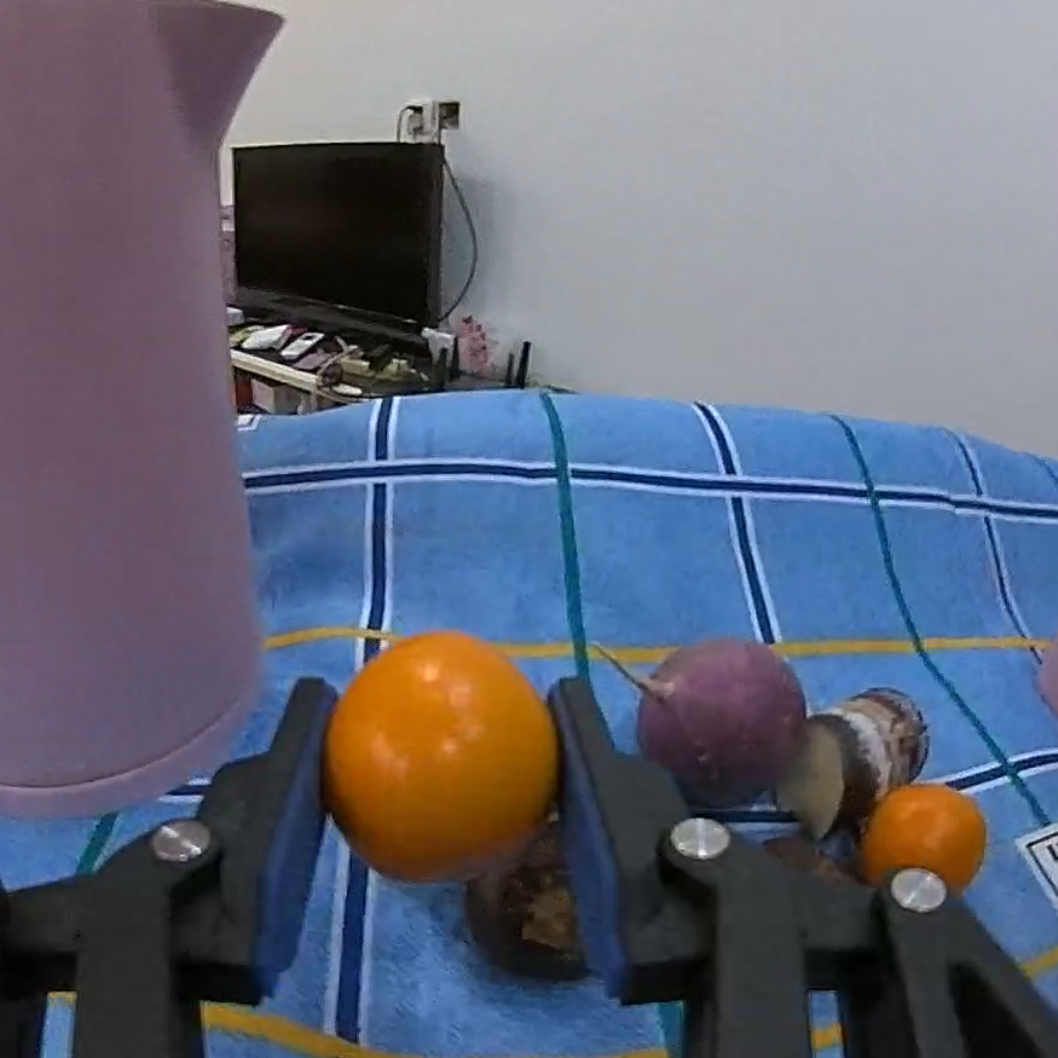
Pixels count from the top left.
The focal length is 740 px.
1. To get the purple fruit near 720,715 over to the large orange near 438,764, would it have to move closer to the camera or farther from the camera?
[a] farther
[b] closer
[b] closer
2. Hey, can you tell me if the large orange near 438,764 is wider than 0.07 m?
[a] No
[b] Yes
[a] No
3. Looking at this image, is the large orange near 438,764 placed to the right or the left of the purple fruit near 720,715?
[a] left
[b] right
[a] left
